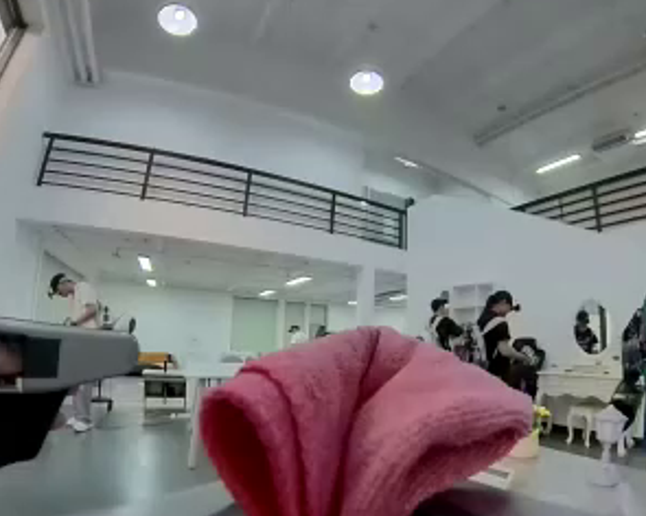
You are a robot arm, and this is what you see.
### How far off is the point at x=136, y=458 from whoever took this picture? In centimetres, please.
232.7 cm.

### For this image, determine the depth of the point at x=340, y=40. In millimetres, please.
4798 mm.

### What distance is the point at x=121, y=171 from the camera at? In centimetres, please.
443.6 cm.

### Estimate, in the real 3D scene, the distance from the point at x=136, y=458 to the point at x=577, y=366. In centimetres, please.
461.5 cm.

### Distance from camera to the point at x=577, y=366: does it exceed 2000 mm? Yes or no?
Yes.

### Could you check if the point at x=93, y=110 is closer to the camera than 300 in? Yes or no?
Yes.

